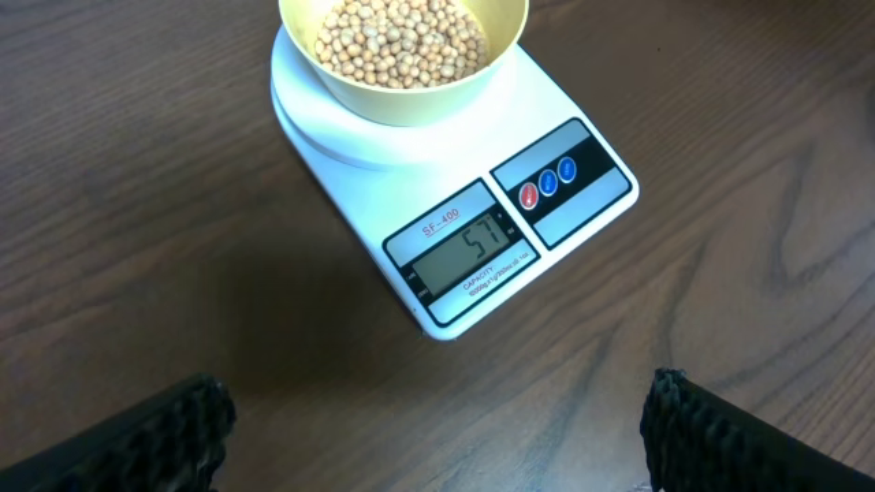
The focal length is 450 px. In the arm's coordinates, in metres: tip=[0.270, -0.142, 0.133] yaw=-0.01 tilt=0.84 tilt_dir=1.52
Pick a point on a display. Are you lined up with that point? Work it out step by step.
Display: pixel (479, 241)
Spot straight below the gripper: (427, 416)
Error right in the picture ≈ 0.026 m
Error up in the picture ≈ 0.088 m
Picture right, in the arm's axes = (cos(yaw), sin(yaw)) = (cos(-0.01), sin(-0.01)) = (1.000, -0.010)
Picture up, in the arm's axes = (-sin(yaw), cos(yaw)) = (0.010, 1.000)
Move = error right * picture right + error up * picture up = 0.026 * (1.000, -0.010) + 0.088 * (0.010, 1.000) = (0.027, 0.088) m
Target = tip + move = (0.270, -0.142) + (0.027, 0.088) = (0.297, -0.054) m
Length of the move = sqrt(0.027^2 + 0.088^2) = 0.092 m
Lined up (within 0.02 m)? 0.092 >= 0.02, so no
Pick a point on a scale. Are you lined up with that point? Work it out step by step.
Scale: pixel (472, 196)
Spot straight below the gripper: (427, 416)
Error right in the picture ≈ 0.023 m
Error up in the picture ≈ 0.113 m
Picture right, in the arm's axes = (cos(yaw), sin(yaw)) = (cos(-0.01), sin(-0.01)) = (1.000, -0.010)
Picture up, in the arm's axes = (-sin(yaw), cos(yaw)) = (0.010, 1.000)
Move = error right * picture right + error up * picture up = 0.023 * (1.000, -0.010) + 0.113 * (0.010, 1.000) = (0.024, 0.113) m
Target = tip + move = (0.270, -0.142) + (0.024, 0.113) = (0.294, -0.029) m
Length of the move = sqrt(0.024^2 + 0.113^2) = 0.116 m
Lined up (within 0.02 m)? 0.116 >= 0.02, so no
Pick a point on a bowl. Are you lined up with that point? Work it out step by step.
Bowl: pixel (390, 107)
Spot straight below the gripper: (427, 416)
Error right in the picture ≈ -0.020 m
Error up in the picture ≈ 0.133 m
Picture right, in the arm's axes = (cos(yaw), sin(yaw)) = (cos(-0.01), sin(-0.01)) = (1.000, -0.010)
Picture up, in the arm's axes = (-sin(yaw), cos(yaw)) = (0.010, 1.000)
Move = error right * picture right + error up * picture up = -0.020 * (1.000, -0.010) + 0.133 * (0.010, 1.000) = (-0.019, 0.133) m
Target = tip + move = (0.270, -0.142) + (-0.019, 0.133) = (0.251, -0.009) m
Length of the move = sqrt((-0.019)^2 + 0.133^2) = 0.134 m
Lined up (within 0.02 m)? 0.134 >= 0.02, so no
